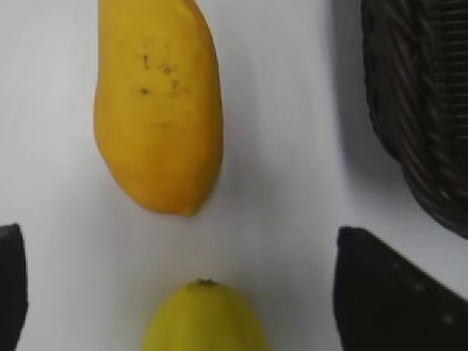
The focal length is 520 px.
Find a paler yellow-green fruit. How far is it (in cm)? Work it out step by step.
Pixel: (207, 342)
Edge pixels: (144, 338), (267, 338)
Size in the image = 267 - 144 = 123 px
Real size ~ 5.5 cm
Depth = focal length * real size / size in the image = 520 * 5.5 / 123 = 23.3 cm
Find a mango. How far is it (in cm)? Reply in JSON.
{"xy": [158, 90], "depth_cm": 22.4}
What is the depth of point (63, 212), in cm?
27.5
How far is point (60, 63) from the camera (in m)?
0.280
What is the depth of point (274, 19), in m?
0.281
